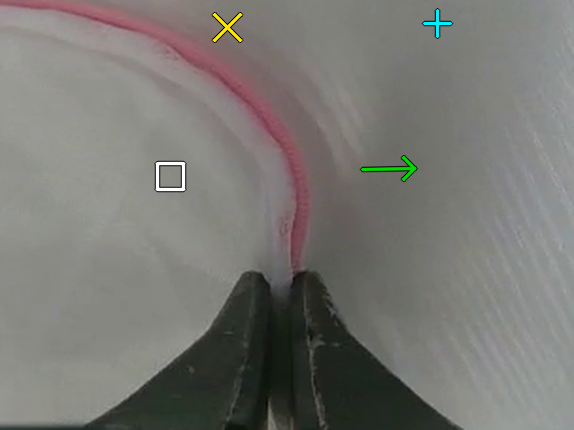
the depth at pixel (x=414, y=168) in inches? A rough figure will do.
About 5 inches
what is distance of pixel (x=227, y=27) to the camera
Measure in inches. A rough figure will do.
About 6 inches
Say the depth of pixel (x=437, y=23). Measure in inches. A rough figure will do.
About 5 inches
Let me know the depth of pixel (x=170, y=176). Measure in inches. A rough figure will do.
About 6 inches
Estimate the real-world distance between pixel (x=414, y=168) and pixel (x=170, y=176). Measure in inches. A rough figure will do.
About 2 inches
